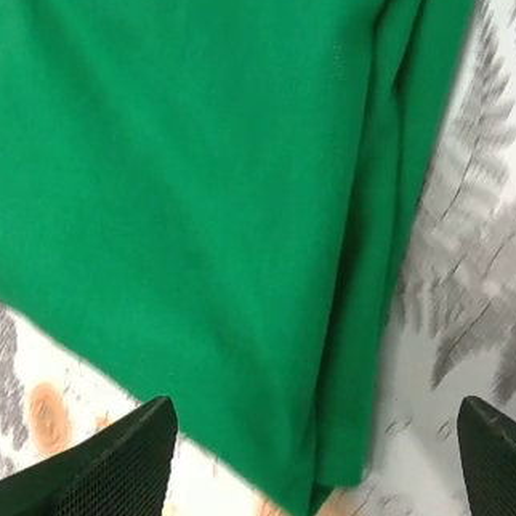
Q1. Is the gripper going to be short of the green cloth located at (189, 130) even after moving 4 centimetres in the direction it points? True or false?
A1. true

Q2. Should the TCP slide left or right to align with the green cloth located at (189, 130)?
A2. left

